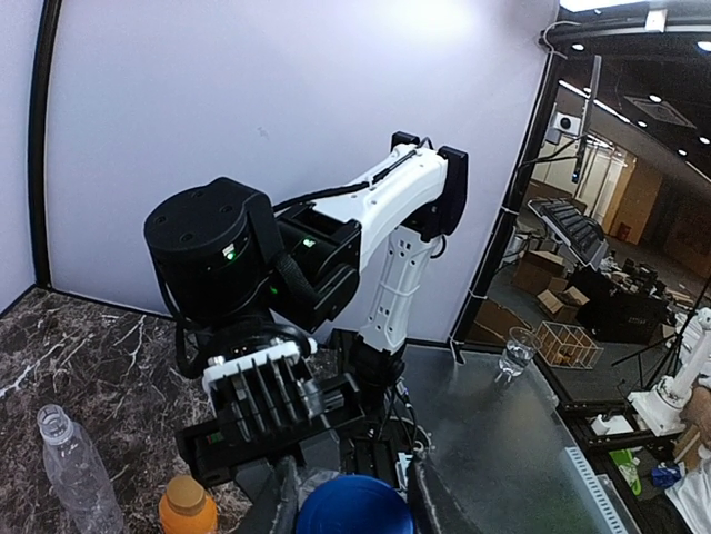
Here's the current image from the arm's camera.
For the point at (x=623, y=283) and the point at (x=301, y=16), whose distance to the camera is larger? the point at (x=623, y=283)
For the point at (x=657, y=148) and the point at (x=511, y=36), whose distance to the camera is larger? the point at (x=657, y=148)
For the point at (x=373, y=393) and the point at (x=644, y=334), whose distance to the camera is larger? the point at (x=644, y=334)
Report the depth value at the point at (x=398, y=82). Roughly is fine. 631 mm
